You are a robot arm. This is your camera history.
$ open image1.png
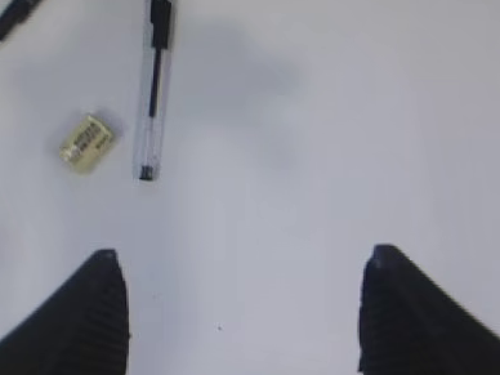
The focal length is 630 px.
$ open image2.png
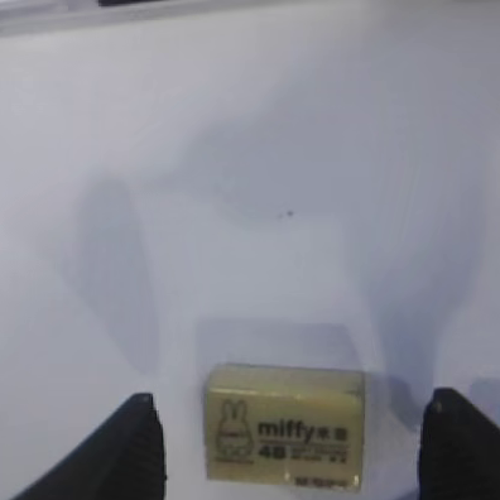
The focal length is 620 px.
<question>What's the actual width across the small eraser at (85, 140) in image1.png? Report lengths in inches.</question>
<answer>about 0.9 inches</answer>
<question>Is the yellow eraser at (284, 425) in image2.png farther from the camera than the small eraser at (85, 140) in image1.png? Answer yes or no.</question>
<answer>no</answer>
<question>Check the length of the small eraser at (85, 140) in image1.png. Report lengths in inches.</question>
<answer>about 1.3 inches</answer>
